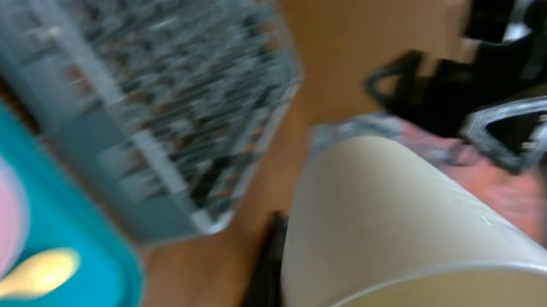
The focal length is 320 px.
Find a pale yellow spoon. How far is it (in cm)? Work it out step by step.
Pixel: (46, 269)
Opposite edges: (17, 268), (33, 297)
Size in the image = √((33 − 17)² + (297 − 268)²) = 33 px
Physical size ≈ 2.7 cm
Distance from the camera = focal length × physical size / size in the image = 320 × 2.7 / 33 = 26.2 cm
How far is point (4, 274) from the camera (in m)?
0.24
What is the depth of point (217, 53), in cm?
56.2
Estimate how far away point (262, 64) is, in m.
0.67
